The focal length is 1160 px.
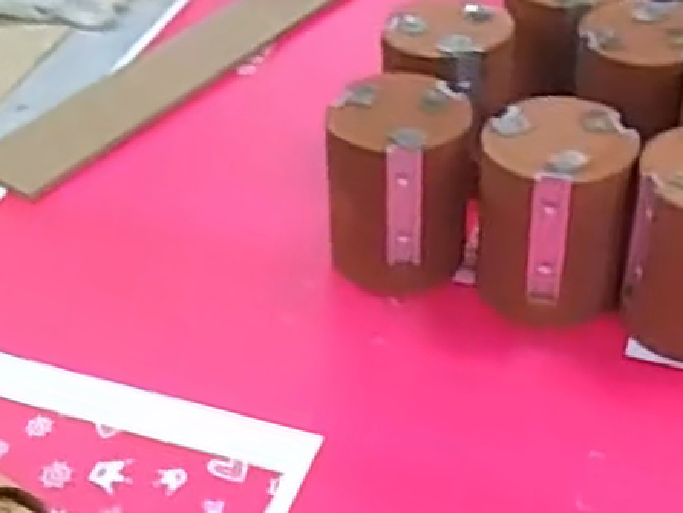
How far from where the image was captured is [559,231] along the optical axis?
59.8 centimetres

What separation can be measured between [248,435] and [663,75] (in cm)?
30.3

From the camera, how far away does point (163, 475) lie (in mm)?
567

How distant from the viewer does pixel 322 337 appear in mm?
637

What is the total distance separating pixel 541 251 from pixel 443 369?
81 mm

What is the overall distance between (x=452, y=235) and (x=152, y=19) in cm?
37.7

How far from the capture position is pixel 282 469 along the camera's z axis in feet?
1.86

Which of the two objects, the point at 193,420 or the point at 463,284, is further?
the point at 463,284

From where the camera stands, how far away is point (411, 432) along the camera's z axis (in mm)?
586

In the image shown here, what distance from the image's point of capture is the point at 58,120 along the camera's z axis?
81.0 cm

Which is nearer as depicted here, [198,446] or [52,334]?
[198,446]

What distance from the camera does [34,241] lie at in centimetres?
70.3

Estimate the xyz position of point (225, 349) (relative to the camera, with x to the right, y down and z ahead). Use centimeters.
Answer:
(-6.4, 5.2, 63.6)

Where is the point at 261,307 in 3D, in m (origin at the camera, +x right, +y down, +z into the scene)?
(-0.046, 0.029, 0.660)

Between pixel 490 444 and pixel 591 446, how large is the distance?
1.93 inches

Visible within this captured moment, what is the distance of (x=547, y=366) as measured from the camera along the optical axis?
2.032 feet

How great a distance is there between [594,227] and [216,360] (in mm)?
213

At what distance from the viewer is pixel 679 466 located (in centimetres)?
56.1

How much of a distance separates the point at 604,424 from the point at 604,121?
15.6 centimetres

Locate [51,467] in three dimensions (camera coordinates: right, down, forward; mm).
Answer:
(-145, 106, 571)
